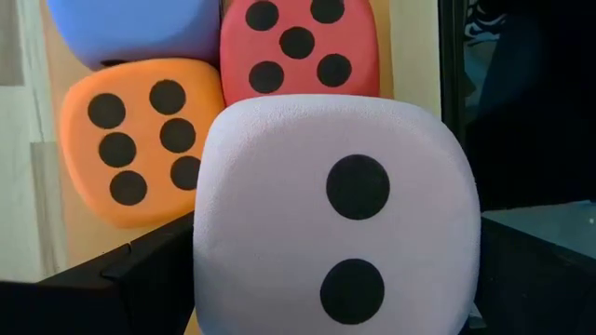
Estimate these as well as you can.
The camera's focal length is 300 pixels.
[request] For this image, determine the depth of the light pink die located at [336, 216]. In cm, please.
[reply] about 8.4 cm
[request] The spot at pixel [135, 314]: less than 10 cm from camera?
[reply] yes
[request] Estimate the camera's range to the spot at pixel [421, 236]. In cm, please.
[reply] about 8.4 cm
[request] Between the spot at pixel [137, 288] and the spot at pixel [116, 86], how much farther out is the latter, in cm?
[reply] about 8.1 cm
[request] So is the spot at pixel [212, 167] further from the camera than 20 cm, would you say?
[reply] no
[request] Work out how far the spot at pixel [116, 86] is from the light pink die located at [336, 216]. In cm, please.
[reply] about 12.7 cm
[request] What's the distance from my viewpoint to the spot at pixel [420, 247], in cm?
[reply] about 8.4 cm
